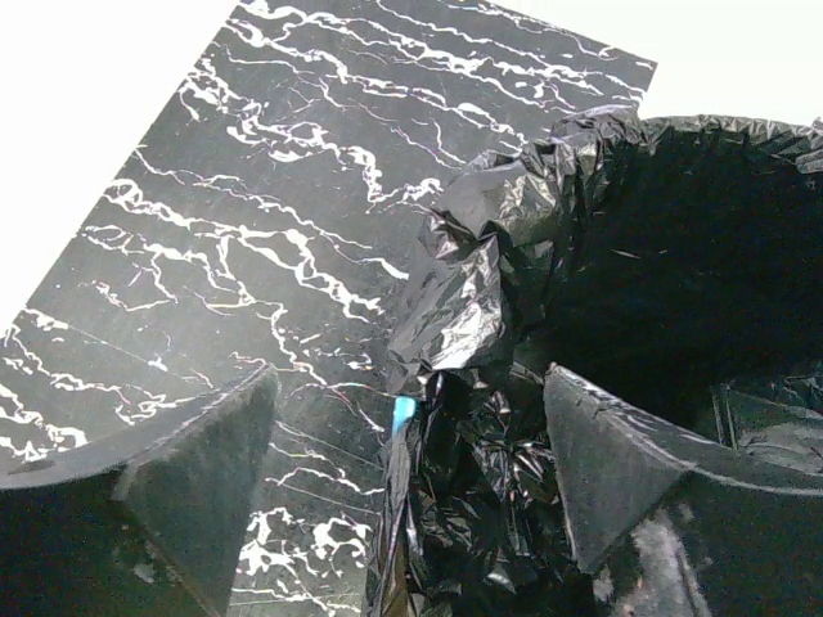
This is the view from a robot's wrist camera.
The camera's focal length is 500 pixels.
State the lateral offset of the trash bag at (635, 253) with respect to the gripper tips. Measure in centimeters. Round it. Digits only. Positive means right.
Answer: +12
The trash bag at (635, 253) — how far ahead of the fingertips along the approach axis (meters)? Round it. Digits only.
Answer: 0.11
